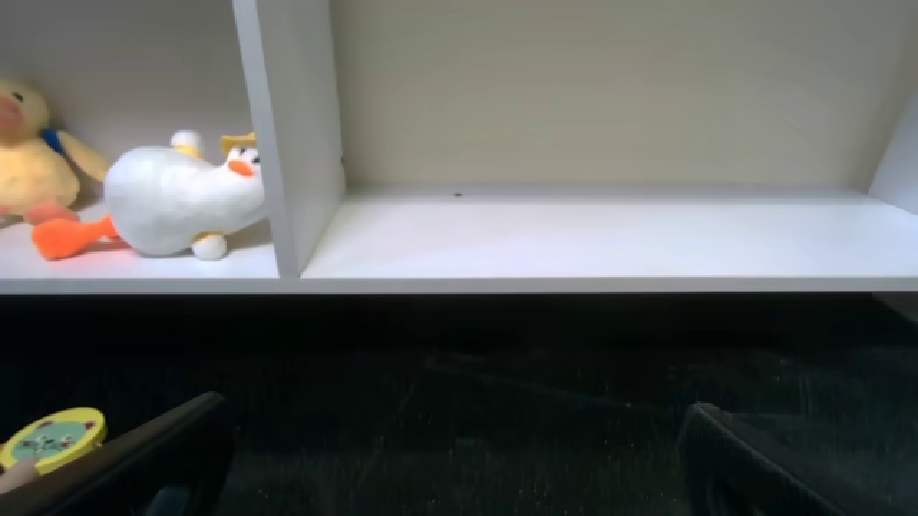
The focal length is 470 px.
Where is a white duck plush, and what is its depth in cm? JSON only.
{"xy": [182, 201], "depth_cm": 31.4}
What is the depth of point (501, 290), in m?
0.321
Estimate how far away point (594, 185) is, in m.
0.487
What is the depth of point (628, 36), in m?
0.427
